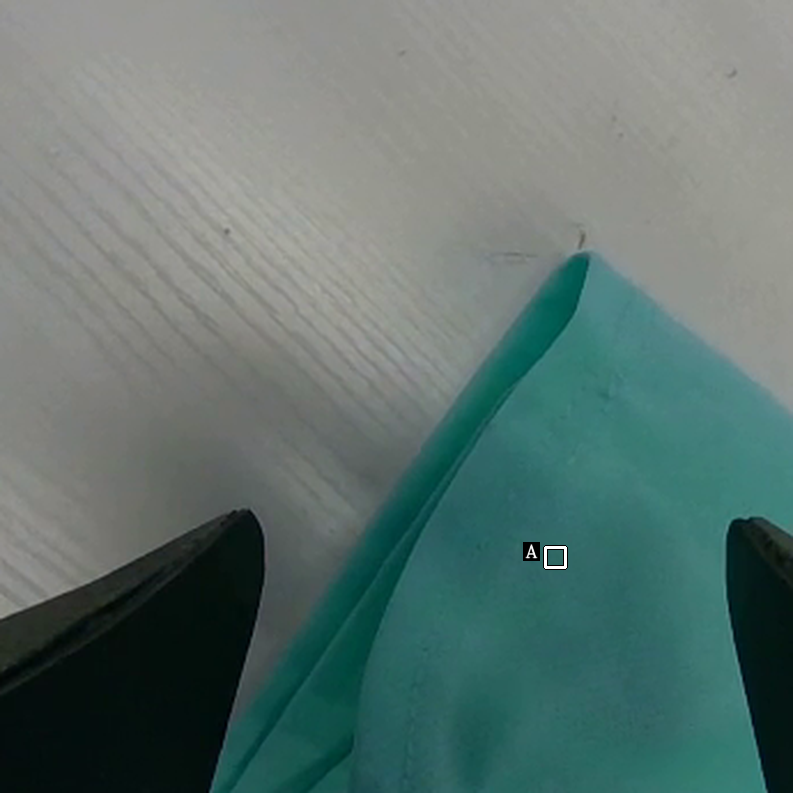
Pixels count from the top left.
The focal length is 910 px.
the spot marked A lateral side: right
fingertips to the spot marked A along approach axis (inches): 0.8
